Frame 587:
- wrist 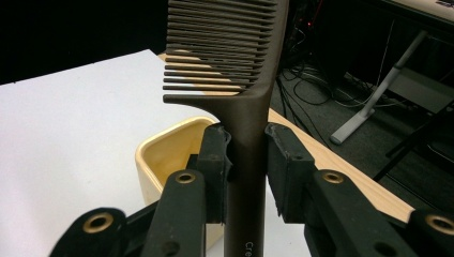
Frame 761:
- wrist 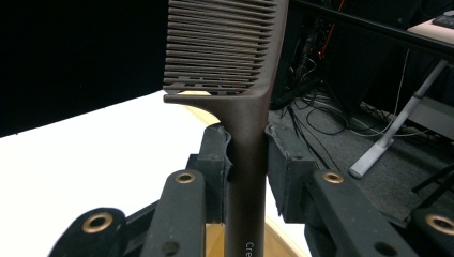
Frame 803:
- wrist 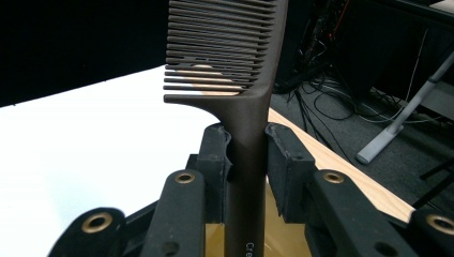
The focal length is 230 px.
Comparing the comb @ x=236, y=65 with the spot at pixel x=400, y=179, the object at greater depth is the spot at pixel x=400, y=179.
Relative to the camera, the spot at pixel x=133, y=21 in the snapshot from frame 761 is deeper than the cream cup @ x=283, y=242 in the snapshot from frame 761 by 51.0 cm.
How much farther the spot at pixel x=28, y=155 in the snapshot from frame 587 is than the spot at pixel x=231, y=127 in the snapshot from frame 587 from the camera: 20.3 cm.
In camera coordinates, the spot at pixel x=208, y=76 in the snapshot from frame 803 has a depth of 9.1 cm.
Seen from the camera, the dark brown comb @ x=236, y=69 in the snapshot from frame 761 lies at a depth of 9.2 cm.
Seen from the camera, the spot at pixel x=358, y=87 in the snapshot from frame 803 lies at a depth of 143.1 cm.
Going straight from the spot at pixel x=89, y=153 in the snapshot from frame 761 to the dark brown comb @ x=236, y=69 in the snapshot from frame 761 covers 31.6 cm.
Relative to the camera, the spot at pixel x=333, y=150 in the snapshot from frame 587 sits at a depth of 128.0 cm.
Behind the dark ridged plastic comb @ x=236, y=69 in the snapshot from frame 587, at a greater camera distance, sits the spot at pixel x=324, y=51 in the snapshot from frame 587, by 152.5 cm.
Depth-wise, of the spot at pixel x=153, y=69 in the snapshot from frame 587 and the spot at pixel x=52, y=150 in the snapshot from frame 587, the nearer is the spot at pixel x=52, y=150 in the snapshot from frame 587.
